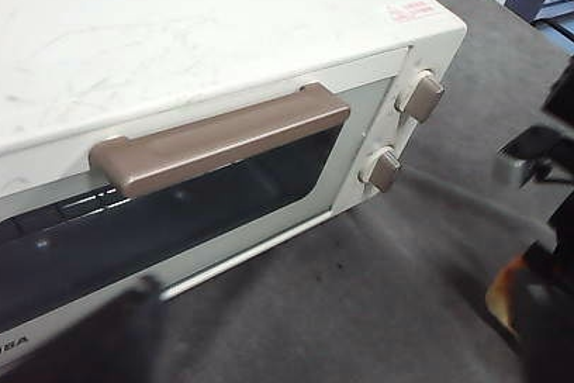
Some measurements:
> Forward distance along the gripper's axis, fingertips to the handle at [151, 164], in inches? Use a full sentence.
The approach-axis offset between the TCP and the handle at [151, 164] is 5.5in.
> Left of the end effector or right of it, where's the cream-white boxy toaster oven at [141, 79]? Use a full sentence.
With respect to the fingers, the cream-white boxy toaster oven at [141, 79] is located on the left.
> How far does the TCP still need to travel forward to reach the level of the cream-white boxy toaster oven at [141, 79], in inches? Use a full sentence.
The axial distance from the jaws to the cream-white boxy toaster oven at [141, 79] is 6.7in.
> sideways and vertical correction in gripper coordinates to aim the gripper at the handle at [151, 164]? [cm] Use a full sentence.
Aligning the claw with the handle at [151, 164] in the gripper's frame takes 7.8cm left and 3.2cm down.
